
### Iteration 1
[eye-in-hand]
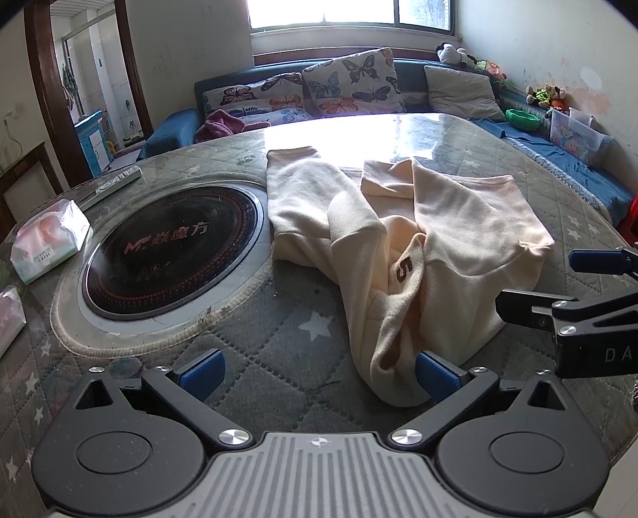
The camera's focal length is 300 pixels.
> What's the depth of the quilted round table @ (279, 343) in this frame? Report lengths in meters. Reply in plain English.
Seen from the camera, the quilted round table @ (279, 343) lies at a depth of 0.20 metres.
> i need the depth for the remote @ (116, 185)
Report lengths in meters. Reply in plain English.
By my estimate, the remote @ (116, 185) is 0.42 metres from the camera.
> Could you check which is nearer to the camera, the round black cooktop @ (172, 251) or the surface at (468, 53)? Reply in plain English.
Between the round black cooktop @ (172, 251) and the surface at (468, 53), the one that comes first in depth is the round black cooktop @ (172, 251).
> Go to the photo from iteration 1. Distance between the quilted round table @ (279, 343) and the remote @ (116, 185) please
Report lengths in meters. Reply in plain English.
The remote @ (116, 185) lies at a distance from the quilted round table @ (279, 343) of about 0.46 metres.
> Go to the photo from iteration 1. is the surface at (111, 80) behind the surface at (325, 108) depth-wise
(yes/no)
Yes

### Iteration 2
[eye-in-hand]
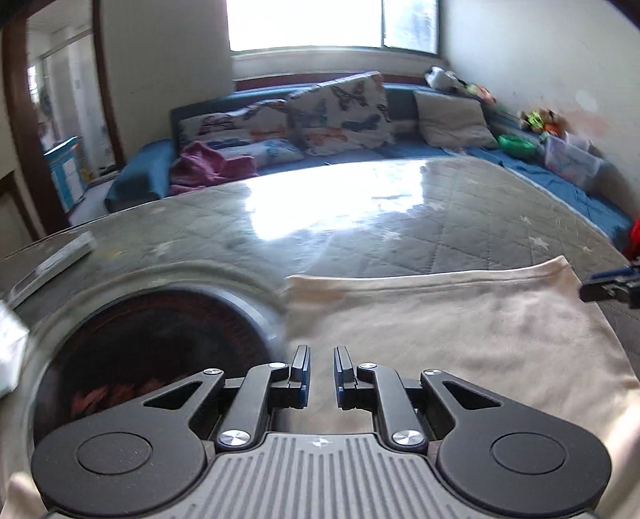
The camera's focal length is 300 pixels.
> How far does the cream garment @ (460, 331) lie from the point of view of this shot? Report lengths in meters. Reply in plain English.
Seen from the camera, the cream garment @ (460, 331) lies at a depth of 0.20 metres.

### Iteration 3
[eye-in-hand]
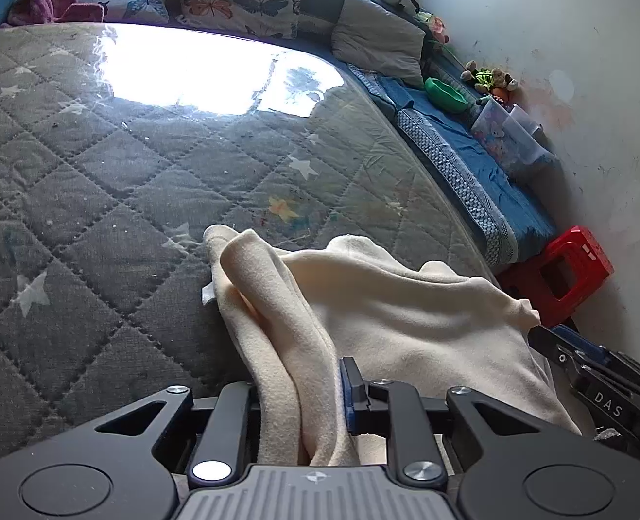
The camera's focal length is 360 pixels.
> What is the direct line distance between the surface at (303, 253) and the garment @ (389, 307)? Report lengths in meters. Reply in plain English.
The vector from the surface at (303, 253) to the garment @ (389, 307) has a length of 0.06 metres.
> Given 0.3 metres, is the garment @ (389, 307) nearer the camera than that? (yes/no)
Yes
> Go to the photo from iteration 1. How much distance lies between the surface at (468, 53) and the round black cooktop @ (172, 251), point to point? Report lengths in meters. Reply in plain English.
A string stretched from the surface at (468, 53) to the round black cooktop @ (172, 251) would measure 3.18 metres.
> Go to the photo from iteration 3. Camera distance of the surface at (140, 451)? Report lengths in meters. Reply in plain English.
The distance between the camera and the surface at (140, 451) comes out to 0.06 metres.
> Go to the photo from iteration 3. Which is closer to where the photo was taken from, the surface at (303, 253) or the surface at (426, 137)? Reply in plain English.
For the surface at (303, 253) versus the surface at (426, 137), closer to the camera is the surface at (303, 253).
